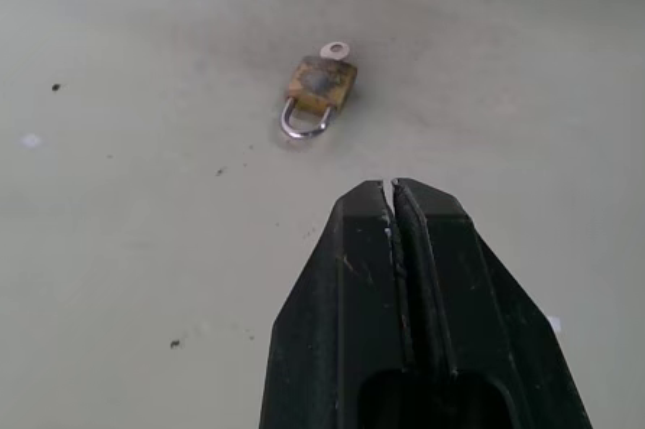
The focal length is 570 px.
The true width of the brass padlock at pixel (x=321, y=84) is 23 mm.
